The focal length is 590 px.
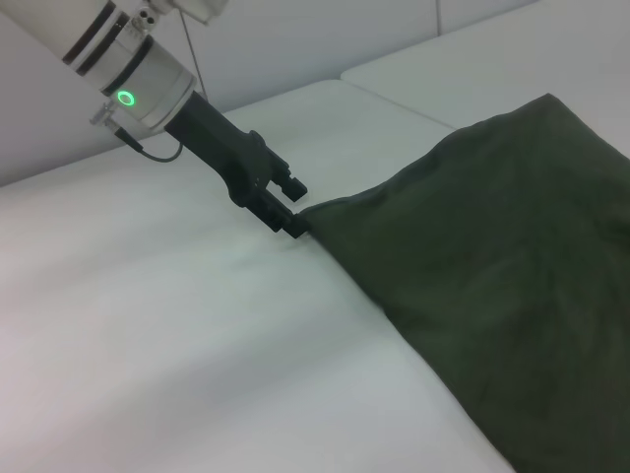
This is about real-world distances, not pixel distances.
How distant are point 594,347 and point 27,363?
1.325 ft

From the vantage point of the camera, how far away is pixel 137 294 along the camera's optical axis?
0.51 m

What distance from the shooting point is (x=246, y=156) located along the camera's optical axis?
0.47 meters

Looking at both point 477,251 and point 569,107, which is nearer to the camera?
point 477,251

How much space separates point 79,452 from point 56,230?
0.31 meters

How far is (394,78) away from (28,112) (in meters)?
0.47

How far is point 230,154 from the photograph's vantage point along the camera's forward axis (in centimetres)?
46.4

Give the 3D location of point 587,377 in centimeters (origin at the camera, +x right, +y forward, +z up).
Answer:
(15.5, 35.1, -8.1)

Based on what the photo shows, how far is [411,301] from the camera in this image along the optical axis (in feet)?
1.43

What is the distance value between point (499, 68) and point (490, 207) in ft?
1.12

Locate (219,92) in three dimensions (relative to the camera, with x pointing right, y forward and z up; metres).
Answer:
(-0.140, 0.821, 0.201)

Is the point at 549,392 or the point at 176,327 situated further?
the point at 176,327

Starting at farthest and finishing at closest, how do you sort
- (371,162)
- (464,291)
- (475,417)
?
(371,162), (464,291), (475,417)

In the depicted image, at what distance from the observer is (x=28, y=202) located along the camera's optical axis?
0.69m

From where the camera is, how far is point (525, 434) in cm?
32.9

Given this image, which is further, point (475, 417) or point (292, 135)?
point (292, 135)

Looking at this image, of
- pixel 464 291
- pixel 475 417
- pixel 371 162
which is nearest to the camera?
pixel 475 417

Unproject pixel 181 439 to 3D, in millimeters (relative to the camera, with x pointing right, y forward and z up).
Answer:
(-86, 371, -124)

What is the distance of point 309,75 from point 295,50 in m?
0.04

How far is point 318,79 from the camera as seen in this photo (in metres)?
0.88

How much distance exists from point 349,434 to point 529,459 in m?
0.10

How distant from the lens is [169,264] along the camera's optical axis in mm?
538

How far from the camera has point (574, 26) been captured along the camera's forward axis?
0.86 m
